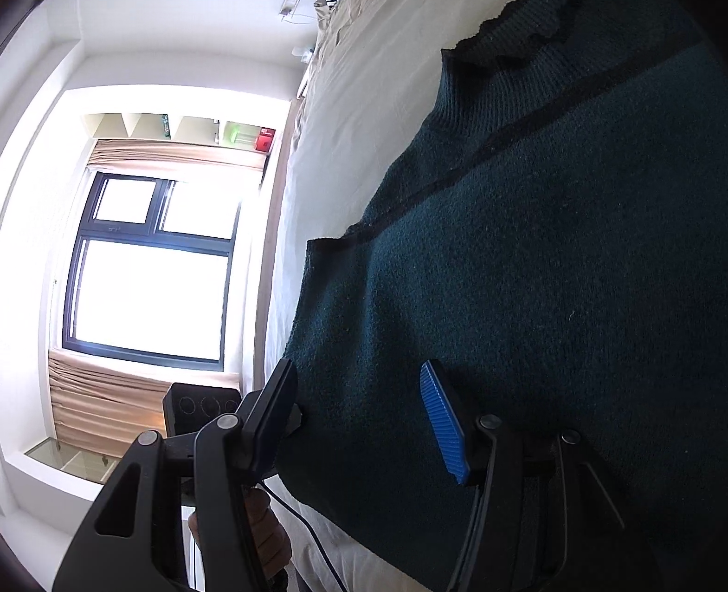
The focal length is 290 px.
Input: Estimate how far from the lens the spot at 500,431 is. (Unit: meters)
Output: 0.07 meters, roughly.
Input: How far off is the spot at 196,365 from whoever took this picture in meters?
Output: 2.07 meters from the camera.
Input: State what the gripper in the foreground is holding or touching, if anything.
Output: Dark knitted fabric
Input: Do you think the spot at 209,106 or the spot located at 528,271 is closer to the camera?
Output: The spot located at 528,271 sits closer.
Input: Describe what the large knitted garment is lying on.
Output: The knitted garment is lying on a pale, wrinkled sheet.
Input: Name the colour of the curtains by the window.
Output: The curtains are a pinkish beige.
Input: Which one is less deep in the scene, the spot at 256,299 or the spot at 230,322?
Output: The spot at 256,299 is closer.
